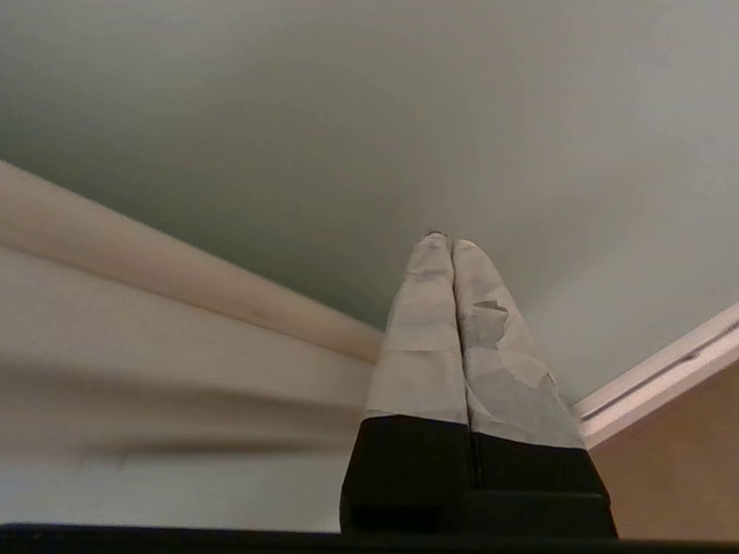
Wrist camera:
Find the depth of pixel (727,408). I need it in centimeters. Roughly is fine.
approx. 67 centimeters

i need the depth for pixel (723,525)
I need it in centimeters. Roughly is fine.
approx. 63 centimeters

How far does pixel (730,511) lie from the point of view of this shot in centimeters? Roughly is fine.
approx. 63 centimeters

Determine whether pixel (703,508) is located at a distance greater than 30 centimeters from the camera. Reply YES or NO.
YES

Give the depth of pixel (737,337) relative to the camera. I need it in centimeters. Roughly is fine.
approx. 62 centimeters

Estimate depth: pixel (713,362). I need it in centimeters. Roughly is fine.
approx. 64 centimeters

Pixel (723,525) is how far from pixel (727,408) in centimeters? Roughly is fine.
approx. 15 centimeters

